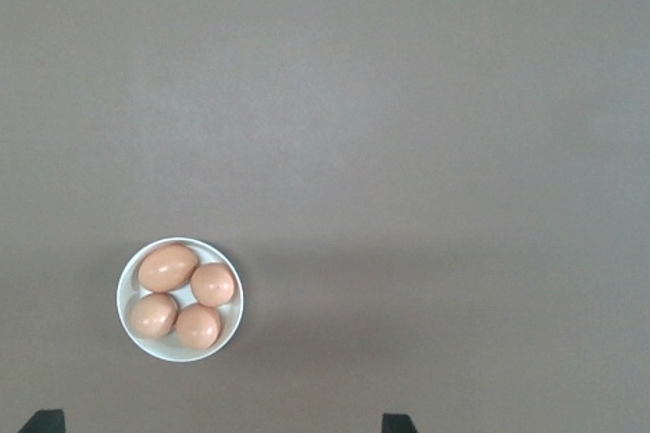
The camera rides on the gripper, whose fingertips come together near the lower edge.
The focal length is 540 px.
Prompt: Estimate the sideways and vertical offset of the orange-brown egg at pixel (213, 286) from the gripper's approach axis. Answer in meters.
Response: left by 0.033 m, then down by 0.031 m

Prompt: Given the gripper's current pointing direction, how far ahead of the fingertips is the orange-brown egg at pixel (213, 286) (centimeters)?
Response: 33.3 cm

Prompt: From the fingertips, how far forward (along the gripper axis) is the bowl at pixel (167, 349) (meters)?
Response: 0.341 m

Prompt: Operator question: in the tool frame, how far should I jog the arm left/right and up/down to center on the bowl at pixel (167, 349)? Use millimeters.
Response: left by 79 mm, then down by 94 mm

